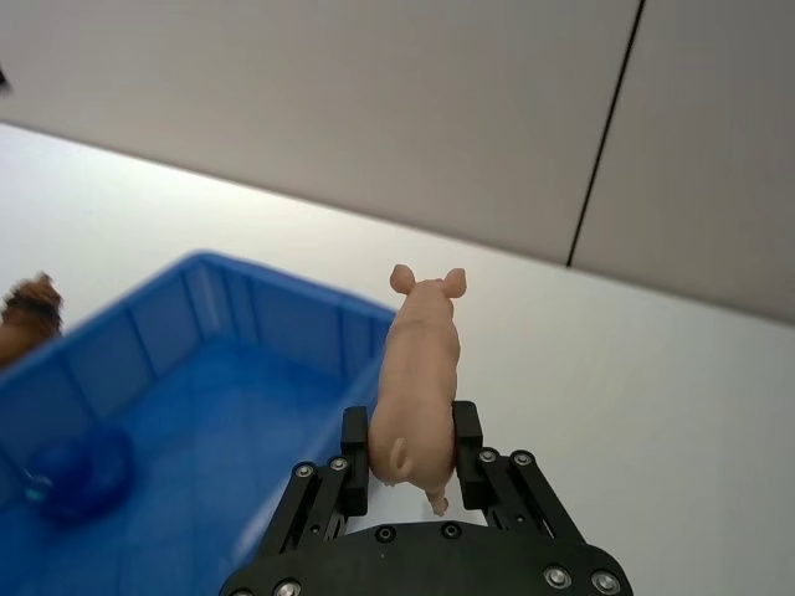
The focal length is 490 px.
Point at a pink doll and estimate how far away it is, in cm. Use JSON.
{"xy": [421, 369], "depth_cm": 17.1}
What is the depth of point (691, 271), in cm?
44.0
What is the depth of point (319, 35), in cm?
47.3
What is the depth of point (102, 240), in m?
0.503
